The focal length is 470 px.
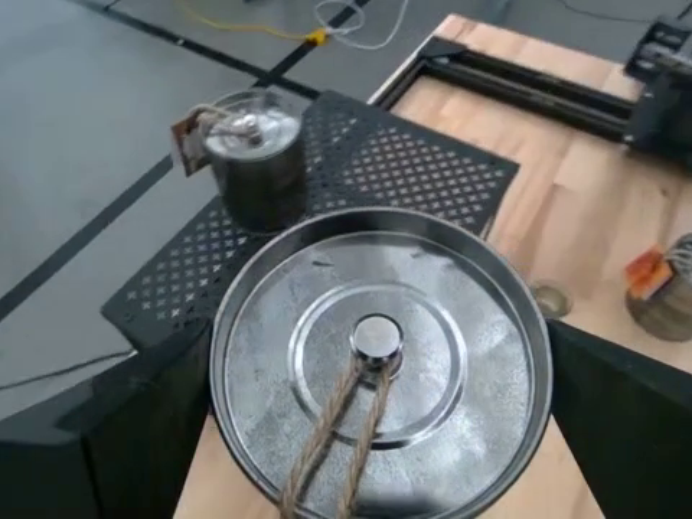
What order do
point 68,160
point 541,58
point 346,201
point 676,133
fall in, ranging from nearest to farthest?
point 346,201
point 676,133
point 541,58
point 68,160

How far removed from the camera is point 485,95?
2.329 ft

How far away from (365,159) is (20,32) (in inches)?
108.08

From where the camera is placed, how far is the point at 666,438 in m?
0.070

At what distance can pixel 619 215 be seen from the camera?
1.908ft

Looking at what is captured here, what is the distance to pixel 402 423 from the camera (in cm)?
10.0

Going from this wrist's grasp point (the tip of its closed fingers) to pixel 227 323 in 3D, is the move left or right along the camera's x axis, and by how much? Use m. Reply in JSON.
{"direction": "left", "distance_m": 0.036}

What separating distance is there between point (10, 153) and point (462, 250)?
2271 mm

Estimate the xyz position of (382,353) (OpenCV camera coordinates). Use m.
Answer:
(0.008, 0.020, 0.100)

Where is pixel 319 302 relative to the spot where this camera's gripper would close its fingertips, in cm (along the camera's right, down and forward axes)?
(-1.5, -1.0, 0.5)

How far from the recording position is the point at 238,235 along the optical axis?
396mm

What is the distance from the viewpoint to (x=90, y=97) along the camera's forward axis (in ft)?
6.763

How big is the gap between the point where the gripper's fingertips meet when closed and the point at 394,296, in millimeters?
13

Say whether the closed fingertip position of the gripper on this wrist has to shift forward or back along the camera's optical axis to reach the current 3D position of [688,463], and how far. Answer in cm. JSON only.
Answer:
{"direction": "back", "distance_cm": 4.3}

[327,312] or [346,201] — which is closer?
[327,312]

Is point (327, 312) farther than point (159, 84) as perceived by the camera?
No

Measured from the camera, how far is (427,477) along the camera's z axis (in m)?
0.096

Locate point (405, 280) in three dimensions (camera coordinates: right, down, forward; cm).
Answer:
(1.5, 0.5, 11.7)

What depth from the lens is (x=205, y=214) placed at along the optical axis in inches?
16.13

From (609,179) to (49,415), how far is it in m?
0.685

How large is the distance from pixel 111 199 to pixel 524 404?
1.877 m

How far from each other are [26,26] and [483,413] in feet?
10.127

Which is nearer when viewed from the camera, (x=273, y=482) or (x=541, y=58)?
(x=273, y=482)

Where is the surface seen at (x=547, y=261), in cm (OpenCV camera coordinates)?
(23.3, 0.3, 54.4)

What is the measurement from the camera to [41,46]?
227.9cm

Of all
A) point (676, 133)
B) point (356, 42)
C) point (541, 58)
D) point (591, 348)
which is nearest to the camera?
point (591, 348)

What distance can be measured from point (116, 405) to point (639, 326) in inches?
21.77
